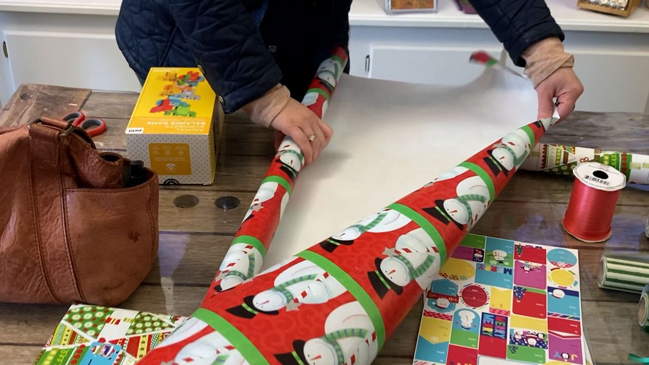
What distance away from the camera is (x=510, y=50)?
118 cm

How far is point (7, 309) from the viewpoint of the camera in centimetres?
79

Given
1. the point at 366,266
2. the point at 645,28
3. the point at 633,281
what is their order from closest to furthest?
the point at 366,266
the point at 633,281
the point at 645,28

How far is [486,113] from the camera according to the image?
1.21m

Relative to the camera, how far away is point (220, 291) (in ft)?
2.20

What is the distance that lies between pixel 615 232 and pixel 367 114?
0.50 metres

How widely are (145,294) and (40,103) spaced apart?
690 millimetres

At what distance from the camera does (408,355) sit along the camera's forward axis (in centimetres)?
74

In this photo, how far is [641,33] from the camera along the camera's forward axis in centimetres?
218

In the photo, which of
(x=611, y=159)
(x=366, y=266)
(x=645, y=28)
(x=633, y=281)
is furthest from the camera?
(x=645, y=28)

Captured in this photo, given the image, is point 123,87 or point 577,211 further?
point 123,87

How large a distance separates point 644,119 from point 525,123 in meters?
0.37

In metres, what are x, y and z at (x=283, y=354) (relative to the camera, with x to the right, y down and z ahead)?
(-0.04, 0.17, 0.58)

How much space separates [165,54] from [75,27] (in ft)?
4.17

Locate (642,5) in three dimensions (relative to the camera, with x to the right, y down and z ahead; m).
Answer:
(1.21, -0.68, 2.26)

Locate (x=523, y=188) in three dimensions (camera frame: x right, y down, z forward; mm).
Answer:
(364, 12, 1086)

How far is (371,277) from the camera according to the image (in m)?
0.68

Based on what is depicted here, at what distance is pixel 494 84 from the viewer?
1275 millimetres

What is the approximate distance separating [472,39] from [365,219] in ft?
5.43

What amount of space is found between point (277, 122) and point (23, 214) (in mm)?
420

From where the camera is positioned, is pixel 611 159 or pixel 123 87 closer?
pixel 611 159

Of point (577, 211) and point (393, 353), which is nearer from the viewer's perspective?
point (393, 353)

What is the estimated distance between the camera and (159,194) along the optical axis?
1.03 meters
